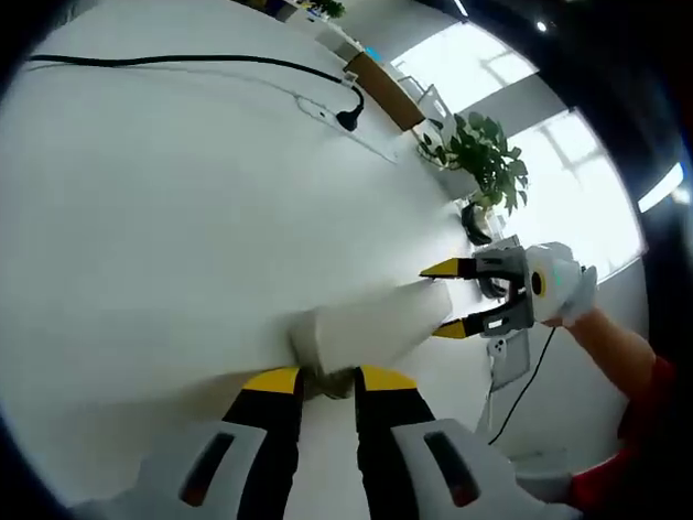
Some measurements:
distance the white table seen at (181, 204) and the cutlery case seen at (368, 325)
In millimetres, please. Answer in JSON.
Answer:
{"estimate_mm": 143}
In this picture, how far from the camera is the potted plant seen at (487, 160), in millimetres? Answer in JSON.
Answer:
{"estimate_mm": 683}
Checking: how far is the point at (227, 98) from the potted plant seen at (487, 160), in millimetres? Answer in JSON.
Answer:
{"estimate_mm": 842}
